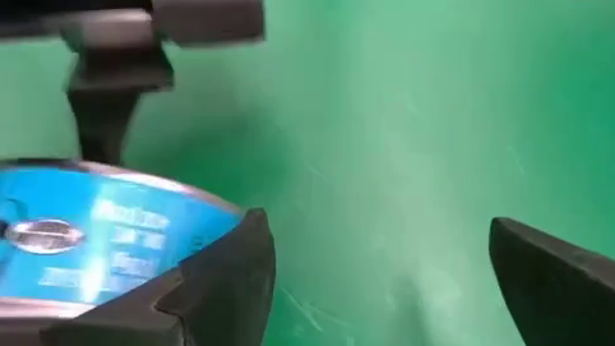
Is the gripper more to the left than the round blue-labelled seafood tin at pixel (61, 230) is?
no

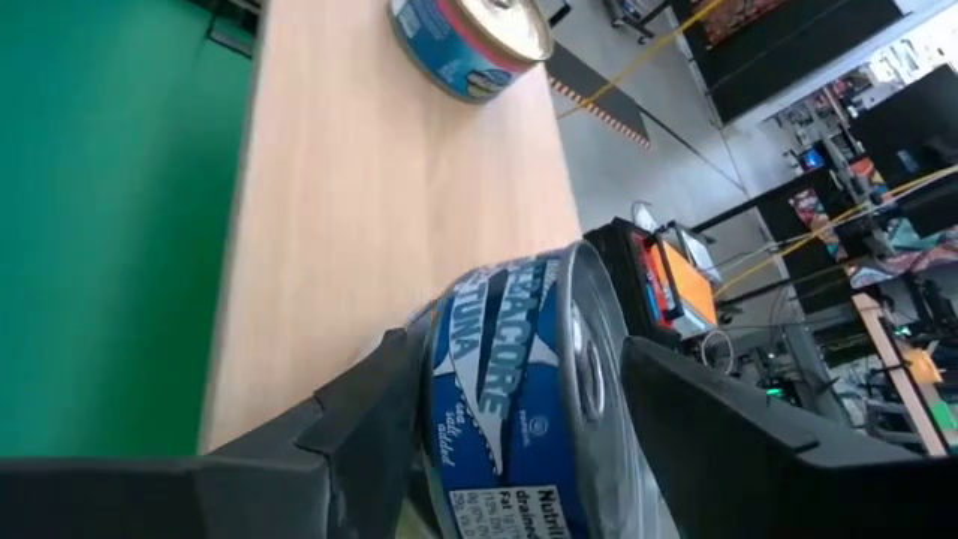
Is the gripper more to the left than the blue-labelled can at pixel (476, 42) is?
no

